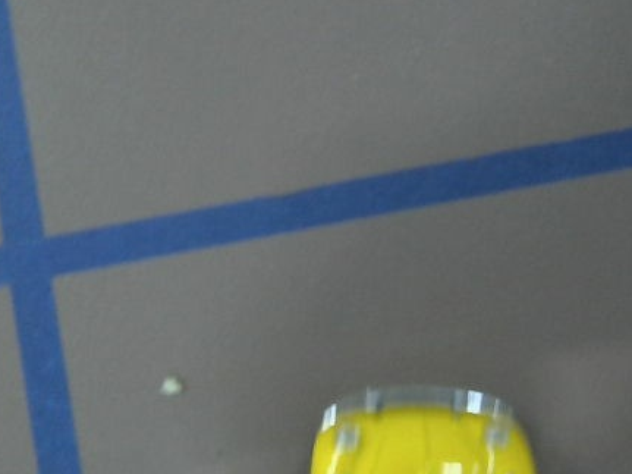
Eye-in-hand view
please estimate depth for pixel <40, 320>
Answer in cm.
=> 17.4 cm
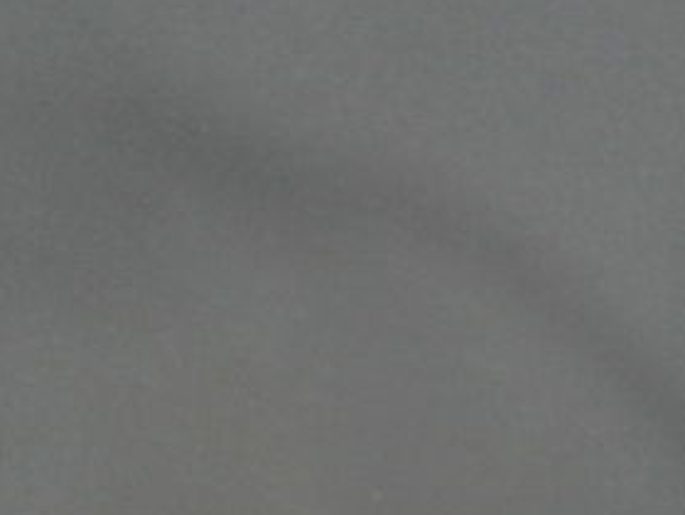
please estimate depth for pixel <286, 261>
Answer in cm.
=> 13.5 cm
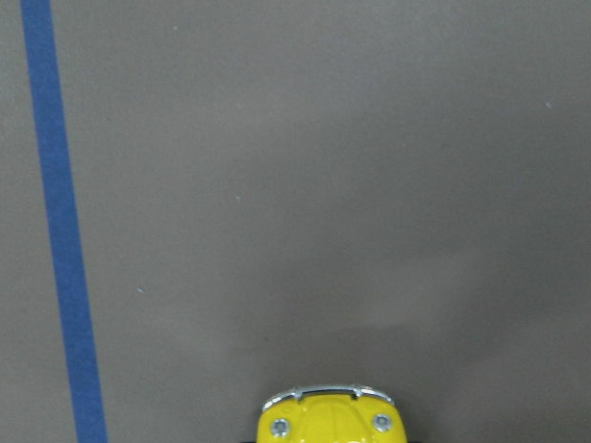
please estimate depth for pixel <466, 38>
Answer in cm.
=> 17.9 cm
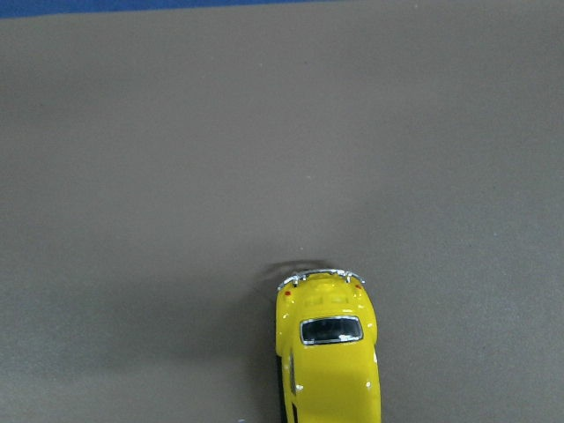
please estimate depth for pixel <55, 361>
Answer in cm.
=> 21.0 cm
